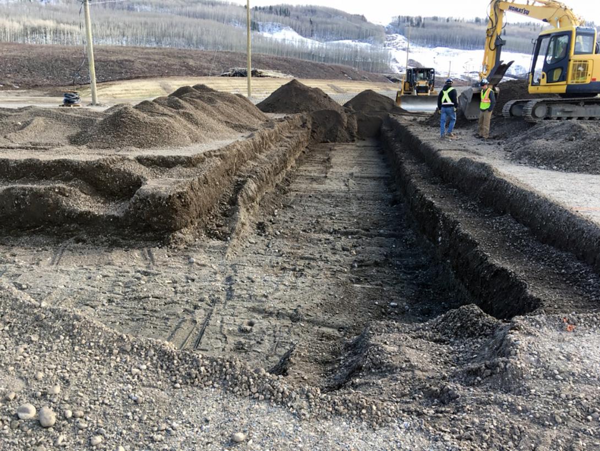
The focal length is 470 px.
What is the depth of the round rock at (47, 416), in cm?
262.3
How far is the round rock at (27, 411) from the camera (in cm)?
268.0
